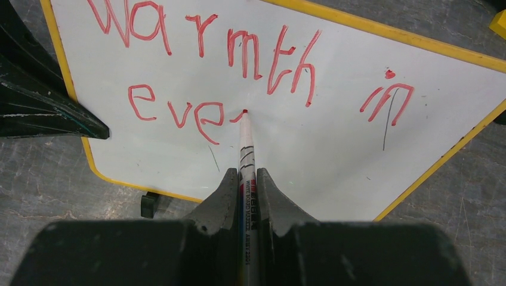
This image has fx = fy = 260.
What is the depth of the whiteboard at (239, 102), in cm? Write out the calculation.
True size ≈ 29.0 cm
Edge pixels: (71, 76), (464, 137)
Size in the image = √((464 − 71)² + (137 − 76)²) = 398 px
Depth = focal length × true size / size in the image = 260 × 29.0 / 398 = 18.9 cm
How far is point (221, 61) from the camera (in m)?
0.168
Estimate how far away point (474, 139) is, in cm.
33.9
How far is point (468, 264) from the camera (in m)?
0.322
